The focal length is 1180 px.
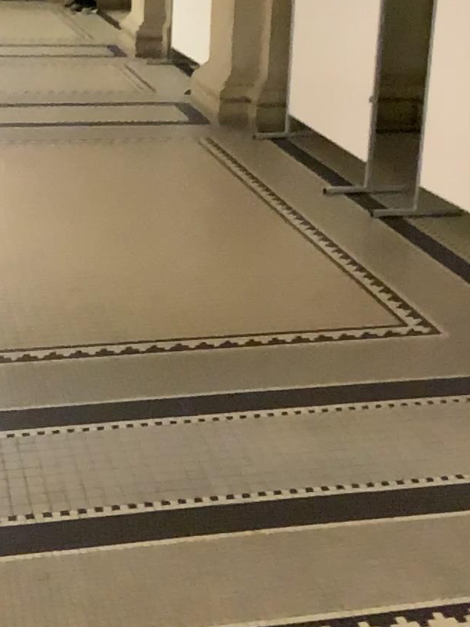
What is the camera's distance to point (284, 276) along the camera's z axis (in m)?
4.33

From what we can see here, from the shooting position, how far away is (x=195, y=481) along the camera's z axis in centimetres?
294

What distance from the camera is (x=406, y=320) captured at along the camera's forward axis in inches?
155

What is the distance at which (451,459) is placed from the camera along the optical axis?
311cm

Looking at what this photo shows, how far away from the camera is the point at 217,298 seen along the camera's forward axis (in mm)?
4091

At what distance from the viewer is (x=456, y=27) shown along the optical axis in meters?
4.81

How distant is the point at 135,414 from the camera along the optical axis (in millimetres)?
3278

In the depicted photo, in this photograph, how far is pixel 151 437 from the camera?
3156mm
